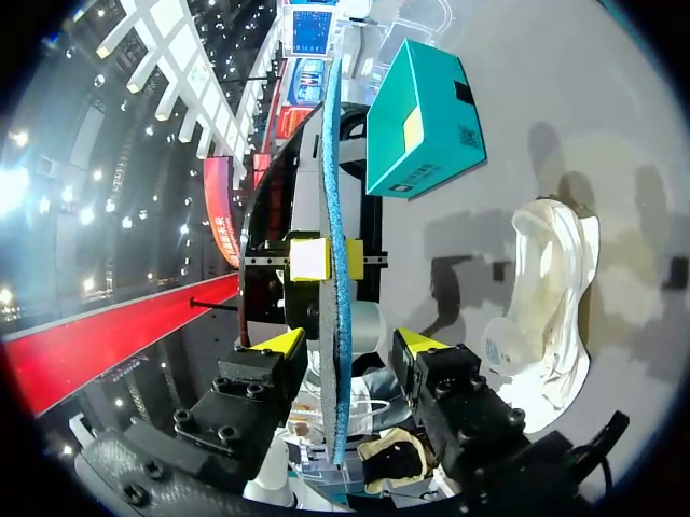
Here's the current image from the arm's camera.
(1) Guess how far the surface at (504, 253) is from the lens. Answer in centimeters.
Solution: 31.5
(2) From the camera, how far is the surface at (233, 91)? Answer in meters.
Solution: 5.490
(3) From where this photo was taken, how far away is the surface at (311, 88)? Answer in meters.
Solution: 5.719
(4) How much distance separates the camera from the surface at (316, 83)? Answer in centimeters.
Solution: 569.1
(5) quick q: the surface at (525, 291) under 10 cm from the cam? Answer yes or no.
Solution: no
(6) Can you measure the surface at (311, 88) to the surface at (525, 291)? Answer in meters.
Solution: 7.533
